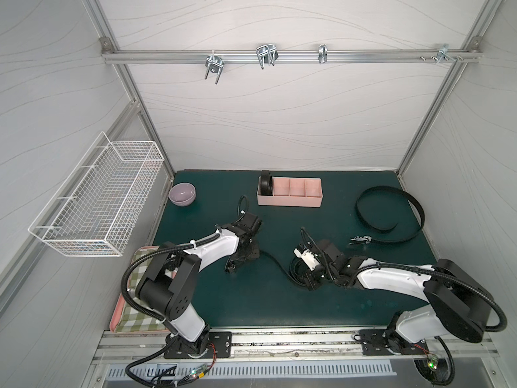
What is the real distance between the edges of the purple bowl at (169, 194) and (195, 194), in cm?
12.3
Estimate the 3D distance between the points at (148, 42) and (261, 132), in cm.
51.5
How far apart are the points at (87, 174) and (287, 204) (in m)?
0.717
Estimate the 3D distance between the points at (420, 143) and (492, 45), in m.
0.424
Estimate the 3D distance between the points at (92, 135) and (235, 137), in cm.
53.1
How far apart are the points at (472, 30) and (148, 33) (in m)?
1.057
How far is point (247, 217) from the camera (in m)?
0.767
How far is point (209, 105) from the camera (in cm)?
98.5
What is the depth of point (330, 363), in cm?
72.3
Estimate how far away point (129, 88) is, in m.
0.893
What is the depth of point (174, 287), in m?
0.459
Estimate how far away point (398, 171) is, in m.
1.264
